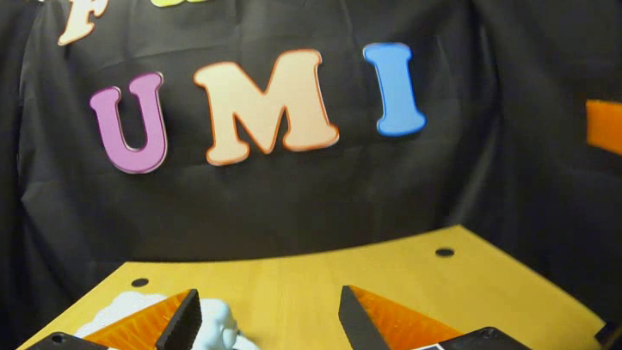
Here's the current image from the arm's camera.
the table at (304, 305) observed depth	18 in
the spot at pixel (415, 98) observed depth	28 in
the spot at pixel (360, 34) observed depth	26 in
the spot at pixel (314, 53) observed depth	24 in
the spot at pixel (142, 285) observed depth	20 in
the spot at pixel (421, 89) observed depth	27 in
